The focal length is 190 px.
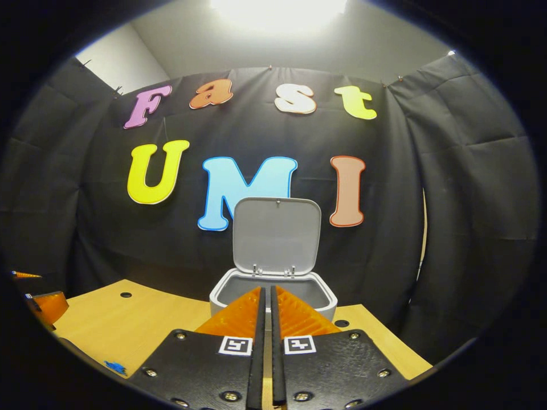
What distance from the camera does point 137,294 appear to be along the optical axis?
0.491 metres

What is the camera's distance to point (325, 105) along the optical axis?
2.291 ft

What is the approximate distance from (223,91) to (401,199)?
99.8 cm

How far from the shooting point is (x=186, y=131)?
65.6 centimetres

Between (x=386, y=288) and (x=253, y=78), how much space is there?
1.333 metres

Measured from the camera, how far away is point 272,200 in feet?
1.255

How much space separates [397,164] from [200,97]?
3.242 ft

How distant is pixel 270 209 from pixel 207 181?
0.366 m

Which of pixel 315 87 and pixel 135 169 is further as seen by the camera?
pixel 315 87

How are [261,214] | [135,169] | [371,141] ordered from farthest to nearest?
1. [371,141]
2. [135,169]
3. [261,214]

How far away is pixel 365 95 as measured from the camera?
705 millimetres

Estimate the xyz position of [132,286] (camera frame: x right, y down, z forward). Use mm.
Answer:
(-637, 414, 550)

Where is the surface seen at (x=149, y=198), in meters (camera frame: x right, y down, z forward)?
(-0.498, -0.035, 0.602)

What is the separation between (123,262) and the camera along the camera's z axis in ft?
1.938

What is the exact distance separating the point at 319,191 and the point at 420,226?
1.644 ft

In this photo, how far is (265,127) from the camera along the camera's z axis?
670mm

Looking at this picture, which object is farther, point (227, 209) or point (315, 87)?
point (315, 87)

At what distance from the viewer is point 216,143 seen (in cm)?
65.5

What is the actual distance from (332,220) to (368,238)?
0.680 ft

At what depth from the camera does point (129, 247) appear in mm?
601

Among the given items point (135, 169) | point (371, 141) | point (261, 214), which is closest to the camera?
point (261, 214)

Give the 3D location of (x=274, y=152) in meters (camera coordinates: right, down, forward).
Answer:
(0.006, -0.222, 0.653)
